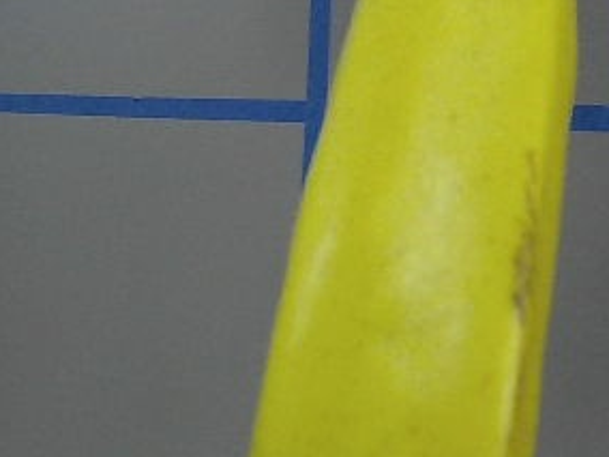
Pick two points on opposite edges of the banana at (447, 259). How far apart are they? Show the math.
Real size ~ 3.6 cm
Edge pixels: (292, 242), (554, 272)
Apparent size = sqrt((554 - 292)**2 + (272 - 242)**2) = 264 px
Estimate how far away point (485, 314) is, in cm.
12.7
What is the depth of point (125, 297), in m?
0.48
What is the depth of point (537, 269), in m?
0.13
